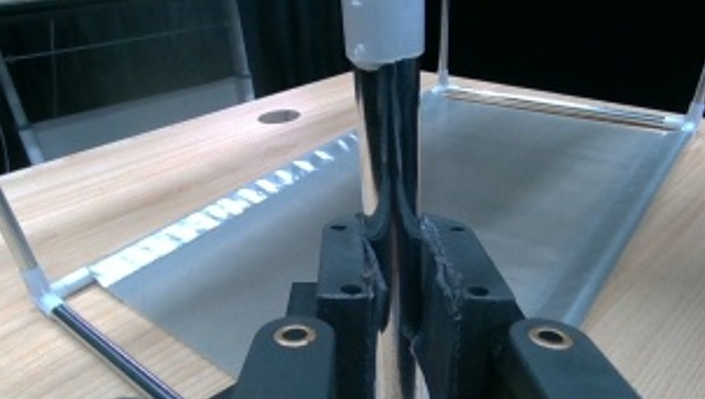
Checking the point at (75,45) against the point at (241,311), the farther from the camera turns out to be the point at (75,45).
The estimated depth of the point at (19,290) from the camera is 0.318 metres.
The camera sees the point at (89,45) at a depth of 1.675 metres.
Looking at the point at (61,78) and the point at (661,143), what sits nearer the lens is the point at (661,143).
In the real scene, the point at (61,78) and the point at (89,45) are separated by 0.141 metres, point to point.
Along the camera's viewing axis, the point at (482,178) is 0.427 metres out.
